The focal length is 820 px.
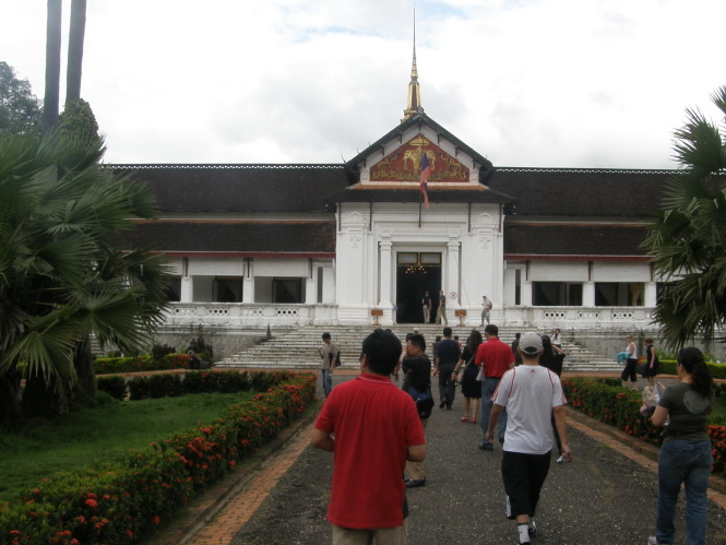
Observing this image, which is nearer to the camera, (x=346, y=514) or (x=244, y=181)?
(x=346, y=514)

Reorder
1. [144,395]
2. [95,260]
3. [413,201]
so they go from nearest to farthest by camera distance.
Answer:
1. [95,260]
2. [144,395]
3. [413,201]

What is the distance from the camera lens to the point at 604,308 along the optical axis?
28.2 meters

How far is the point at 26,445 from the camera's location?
364 inches

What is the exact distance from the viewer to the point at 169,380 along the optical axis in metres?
16.6

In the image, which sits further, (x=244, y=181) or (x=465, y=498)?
(x=244, y=181)

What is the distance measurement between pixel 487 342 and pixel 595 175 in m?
29.8

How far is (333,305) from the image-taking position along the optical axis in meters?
30.1

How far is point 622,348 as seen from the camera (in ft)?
89.9

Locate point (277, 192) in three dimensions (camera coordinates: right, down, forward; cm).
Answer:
(-380, -357, 3731)

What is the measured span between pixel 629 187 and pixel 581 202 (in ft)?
8.77

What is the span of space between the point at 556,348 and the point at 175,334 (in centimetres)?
1847

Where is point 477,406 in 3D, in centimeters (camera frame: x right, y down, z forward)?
(187, 219, 1334)

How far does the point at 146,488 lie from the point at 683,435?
13.0ft

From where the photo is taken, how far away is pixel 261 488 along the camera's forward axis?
845 cm

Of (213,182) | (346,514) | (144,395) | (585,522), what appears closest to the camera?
(346,514)

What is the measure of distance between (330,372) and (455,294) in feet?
54.6

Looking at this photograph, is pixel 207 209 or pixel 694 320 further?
pixel 207 209

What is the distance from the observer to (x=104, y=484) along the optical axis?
5.76m

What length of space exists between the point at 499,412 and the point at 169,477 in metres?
2.78

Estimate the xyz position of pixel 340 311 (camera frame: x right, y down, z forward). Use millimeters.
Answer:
(-850, 1489, 31137)

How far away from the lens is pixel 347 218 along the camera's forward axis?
32586mm

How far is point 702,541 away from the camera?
17.9 ft
